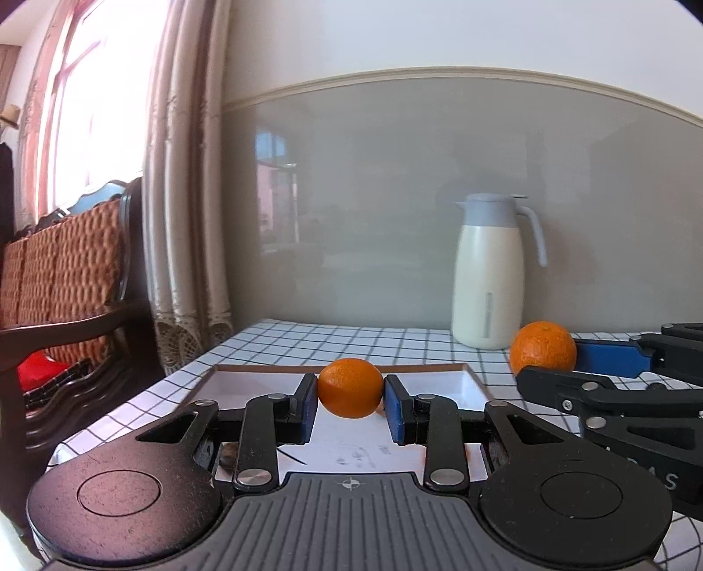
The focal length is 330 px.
Judging by eye, the point at x=85, y=364 is 0.67 m from the camera.
The photo places the counter at x=272, y=342 at a depth of 0.62 m.
The distance from the camera to the white tray at x=465, y=378 is 0.39 m.
